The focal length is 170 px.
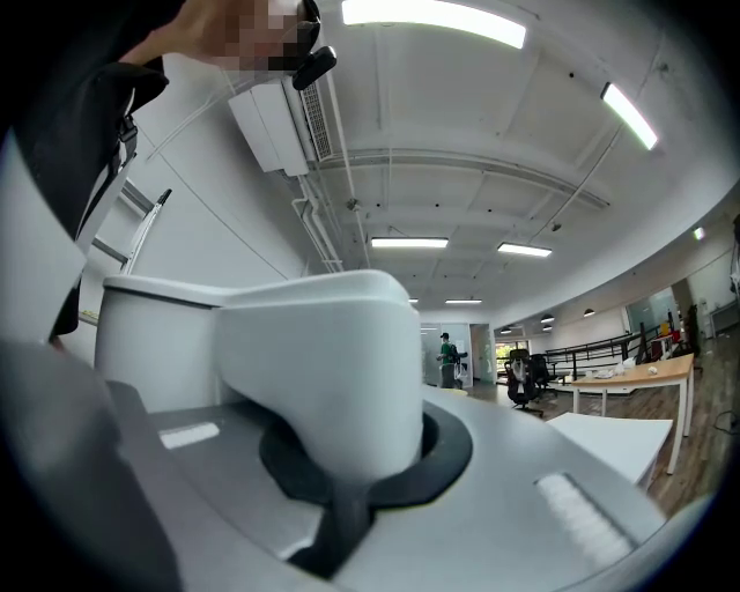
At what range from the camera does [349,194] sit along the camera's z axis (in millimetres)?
2522

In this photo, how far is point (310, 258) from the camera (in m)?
3.094

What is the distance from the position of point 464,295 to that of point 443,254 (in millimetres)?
2325

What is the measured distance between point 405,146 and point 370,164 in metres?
0.464

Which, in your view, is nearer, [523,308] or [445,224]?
[445,224]

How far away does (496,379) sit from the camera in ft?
16.378

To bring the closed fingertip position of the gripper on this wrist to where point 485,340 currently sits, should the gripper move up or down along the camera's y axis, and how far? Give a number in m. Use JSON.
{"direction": "down", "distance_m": 1.650}

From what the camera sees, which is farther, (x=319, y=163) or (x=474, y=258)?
(x=474, y=258)

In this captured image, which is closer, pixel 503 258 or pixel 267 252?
pixel 267 252

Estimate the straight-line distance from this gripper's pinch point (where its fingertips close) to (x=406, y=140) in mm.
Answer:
2275

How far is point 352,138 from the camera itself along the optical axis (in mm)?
1542

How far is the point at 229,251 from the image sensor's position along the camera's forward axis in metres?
1.307

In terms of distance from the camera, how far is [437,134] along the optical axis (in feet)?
4.735

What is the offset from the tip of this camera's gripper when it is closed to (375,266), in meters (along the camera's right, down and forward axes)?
(0.042, -0.814, 4.766)

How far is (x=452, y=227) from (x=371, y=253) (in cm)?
196.0

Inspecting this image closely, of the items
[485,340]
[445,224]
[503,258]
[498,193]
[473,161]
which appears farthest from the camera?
[485,340]

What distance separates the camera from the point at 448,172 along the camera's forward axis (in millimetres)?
2007

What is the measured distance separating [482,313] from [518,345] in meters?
1.899

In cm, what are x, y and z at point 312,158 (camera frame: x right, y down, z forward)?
(-58.4, -128.5, 138.0)

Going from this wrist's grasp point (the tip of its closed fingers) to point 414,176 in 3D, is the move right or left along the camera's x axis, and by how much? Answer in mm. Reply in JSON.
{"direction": "right", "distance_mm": 568}

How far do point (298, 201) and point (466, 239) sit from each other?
129.32 inches

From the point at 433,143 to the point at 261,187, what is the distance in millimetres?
2021

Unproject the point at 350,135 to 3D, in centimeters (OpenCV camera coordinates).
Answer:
(-25.1, -171.9, 151.9)

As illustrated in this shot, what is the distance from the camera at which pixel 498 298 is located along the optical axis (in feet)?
17.131

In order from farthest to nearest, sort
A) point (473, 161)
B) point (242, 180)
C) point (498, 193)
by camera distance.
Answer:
point (498, 193) > point (473, 161) > point (242, 180)

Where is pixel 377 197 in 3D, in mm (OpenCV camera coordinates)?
(56, -1524, 2561)

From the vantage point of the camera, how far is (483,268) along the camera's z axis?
460.2 centimetres
